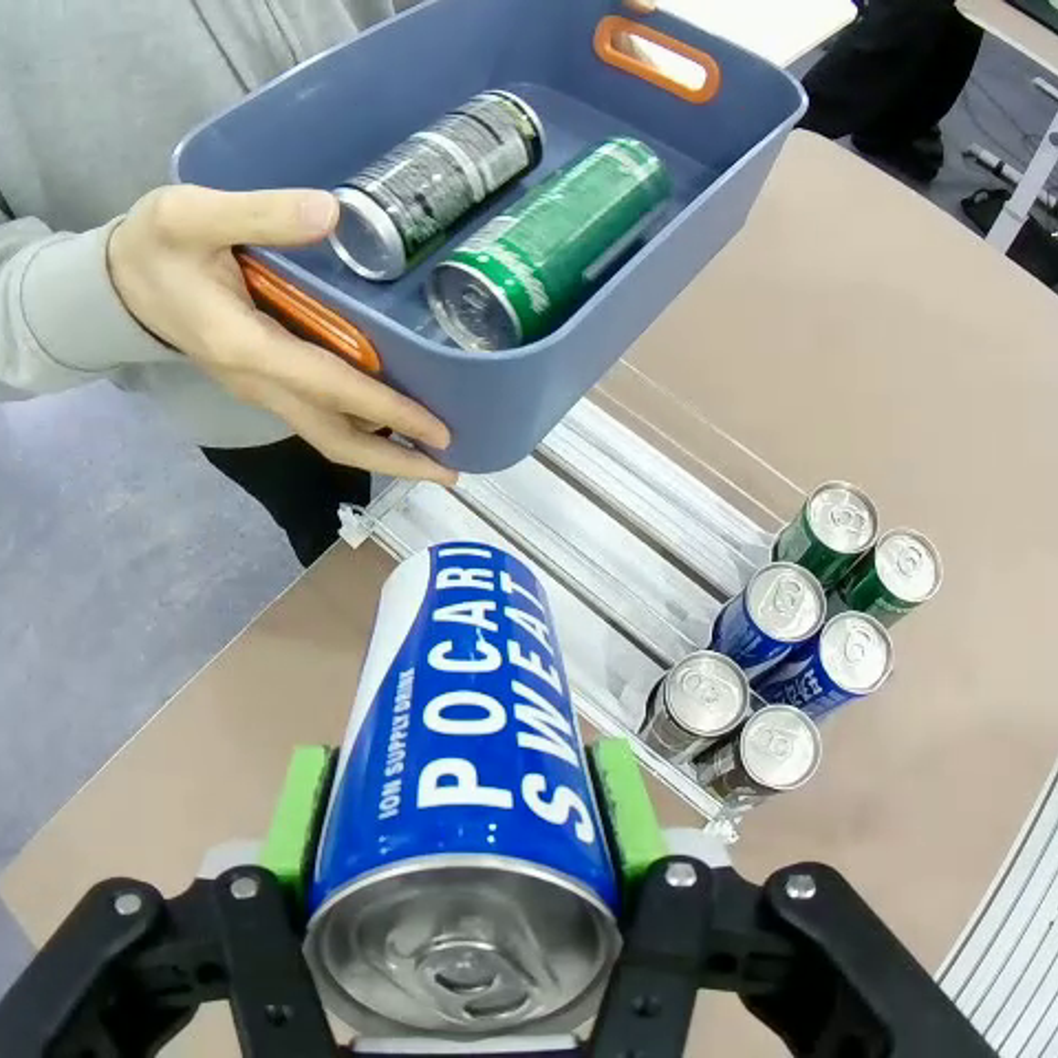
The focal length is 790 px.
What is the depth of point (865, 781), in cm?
53.8
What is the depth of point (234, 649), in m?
0.600
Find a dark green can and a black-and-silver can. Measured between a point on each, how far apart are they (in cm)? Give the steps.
Dark green can: at (552, 239), depth: about 32.0 cm
Black-and-silver can: at (439, 177), depth: about 34.4 cm
Difference in the image plane: about 6.3 cm
Depth difference = 34.4 - 32.0 = 2.4 cm
Distance = sqrt(difference in the image plane^2 + depth difference^2) = sqrt(6.3^2 + 2.4^2) = 6.7 cm
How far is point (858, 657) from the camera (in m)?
0.437
